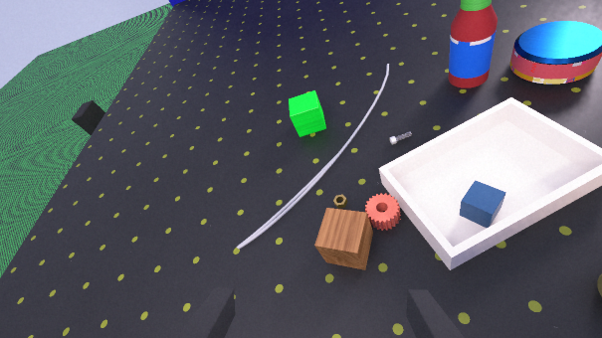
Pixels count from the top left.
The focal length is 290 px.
The sideways and vertical offset from the gripper's axis to the block at x=482, y=204 is 13.5 cm right and 1.5 cm up.
The off-center distance of the block at x=345, y=238 from the gripper centerline is 2.2 cm right.
From the viewpoint of this photo, the gear is 29.3 cm away.
Between the nut and the bolt, the end effector is closest to the nut.
The lateral correction needed for the cube at x=306, y=113 is to the left.
To point straight at the tray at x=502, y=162, the robot's hand shifts in its camera picture up.
For the fingers to line up with the gear, the hand should shift 6.1 cm right.
